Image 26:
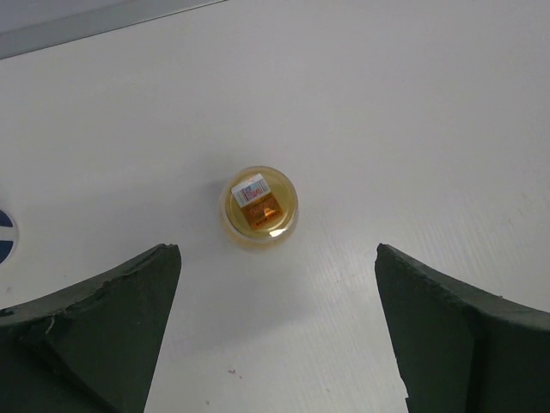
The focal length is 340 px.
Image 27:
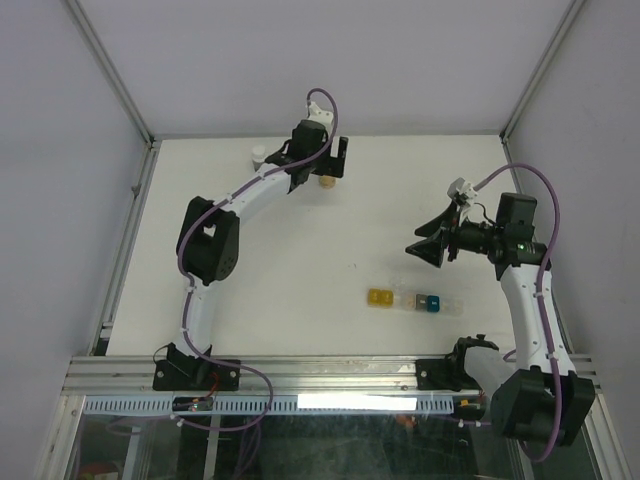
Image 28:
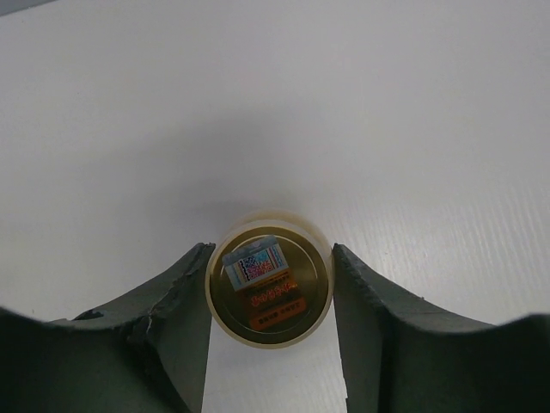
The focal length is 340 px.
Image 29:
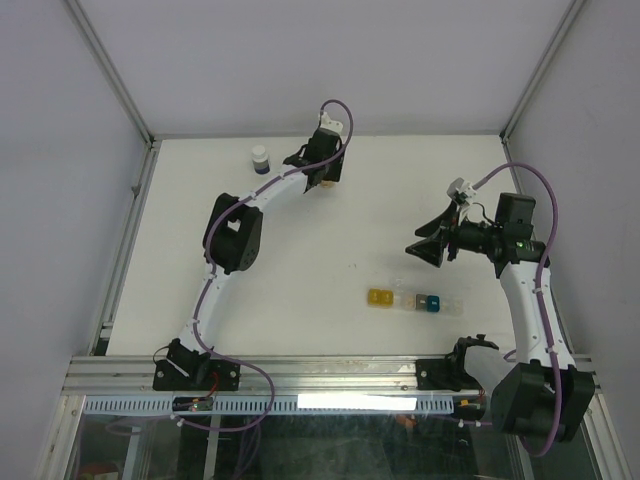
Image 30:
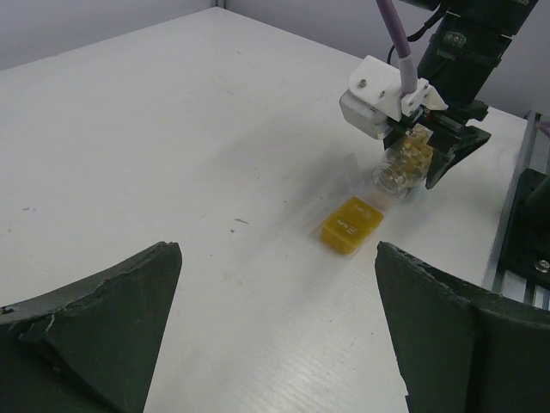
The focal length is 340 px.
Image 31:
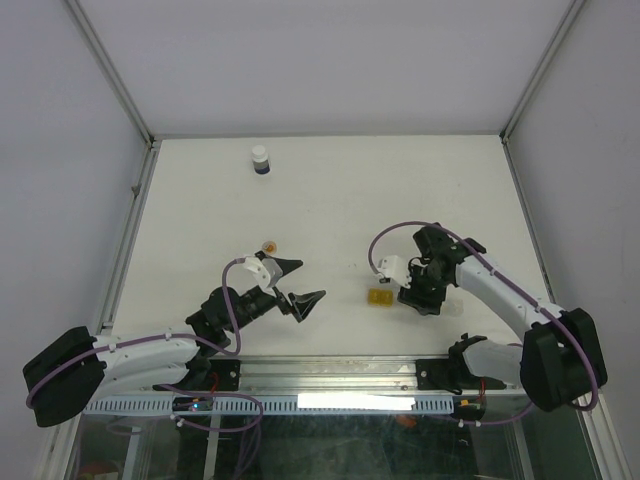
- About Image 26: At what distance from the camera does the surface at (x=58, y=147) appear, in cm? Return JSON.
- {"value_cm": 26.1}
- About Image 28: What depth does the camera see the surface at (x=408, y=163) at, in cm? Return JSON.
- {"value_cm": 19.5}
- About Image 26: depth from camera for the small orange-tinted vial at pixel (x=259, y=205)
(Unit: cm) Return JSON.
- {"value_cm": 16.9}
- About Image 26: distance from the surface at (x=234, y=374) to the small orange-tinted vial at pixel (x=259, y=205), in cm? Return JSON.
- {"value_cm": 15.2}
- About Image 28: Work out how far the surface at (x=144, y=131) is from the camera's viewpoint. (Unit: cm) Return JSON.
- {"value_cm": 20.1}
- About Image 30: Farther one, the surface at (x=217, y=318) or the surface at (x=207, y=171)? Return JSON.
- {"value": "surface at (x=207, y=171)"}
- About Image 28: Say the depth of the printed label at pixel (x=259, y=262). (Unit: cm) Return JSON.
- {"value_cm": 10.2}
